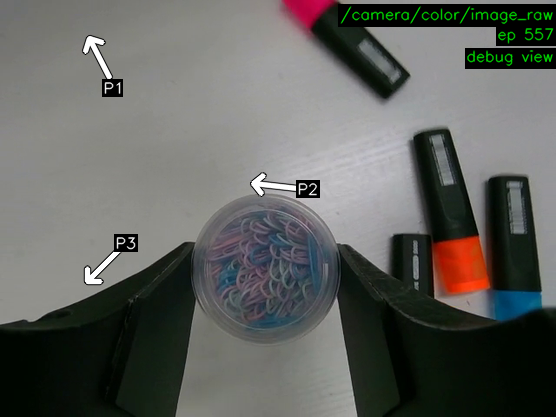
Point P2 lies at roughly 230 millimeters from the camera.
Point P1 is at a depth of 246 millimeters.
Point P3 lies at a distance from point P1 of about 175 millimeters.
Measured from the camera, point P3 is 226 millimeters away.
